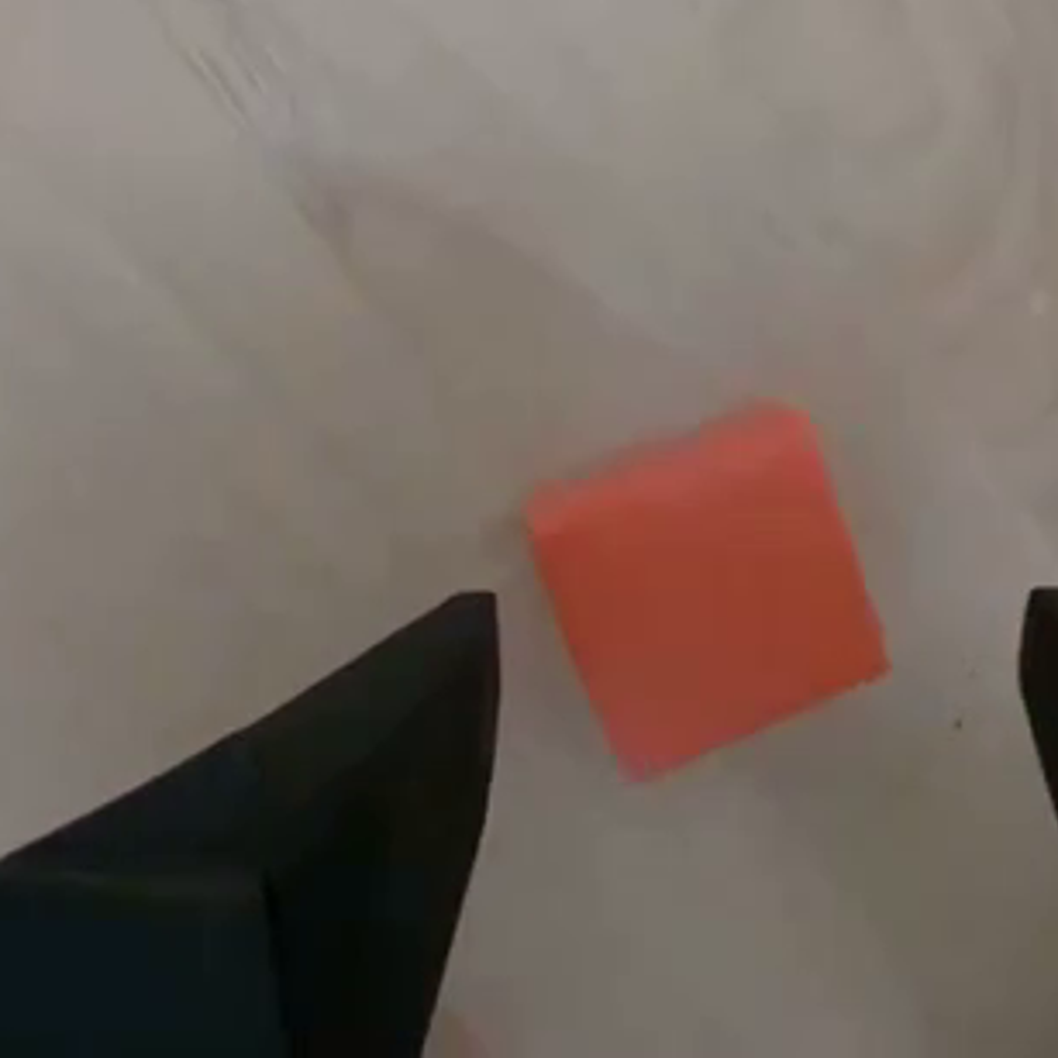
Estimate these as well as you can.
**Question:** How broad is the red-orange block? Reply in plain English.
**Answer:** The estimated width of the red-orange block is 0.031 m.

